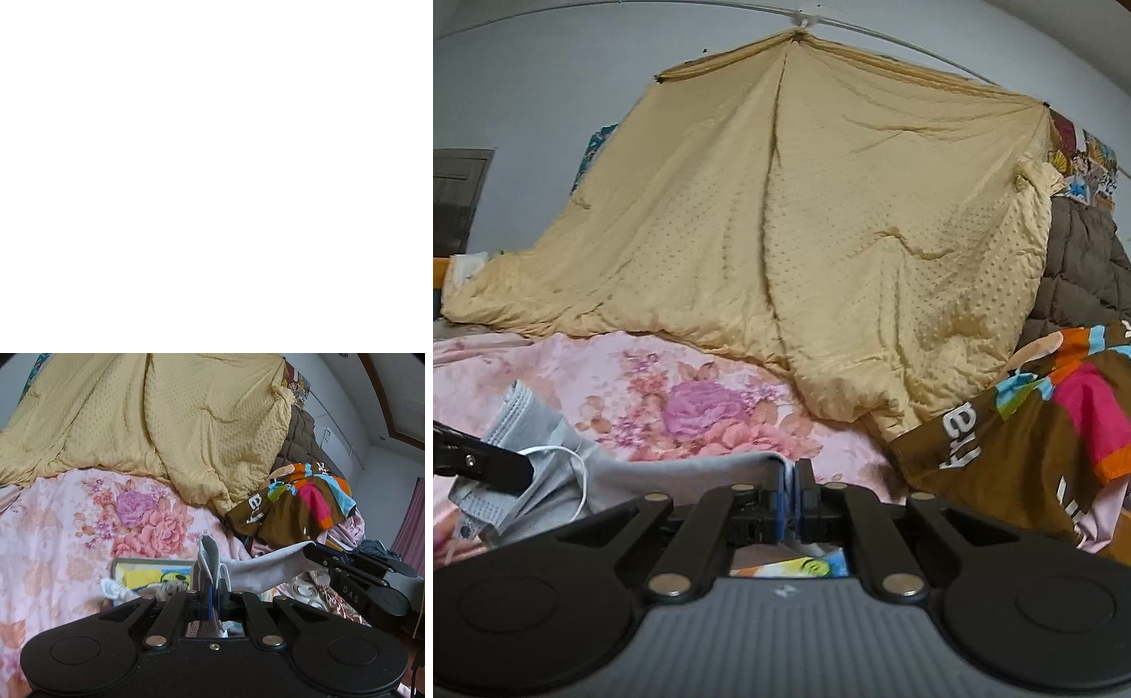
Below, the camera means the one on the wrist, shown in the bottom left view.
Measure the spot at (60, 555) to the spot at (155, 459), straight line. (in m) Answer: 0.446
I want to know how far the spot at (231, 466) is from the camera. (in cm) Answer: 79.8
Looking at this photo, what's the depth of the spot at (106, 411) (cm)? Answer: 53.6
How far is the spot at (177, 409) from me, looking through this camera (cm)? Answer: 74.9
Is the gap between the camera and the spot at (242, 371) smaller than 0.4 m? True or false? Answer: false
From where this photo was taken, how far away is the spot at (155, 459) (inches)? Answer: 24.3
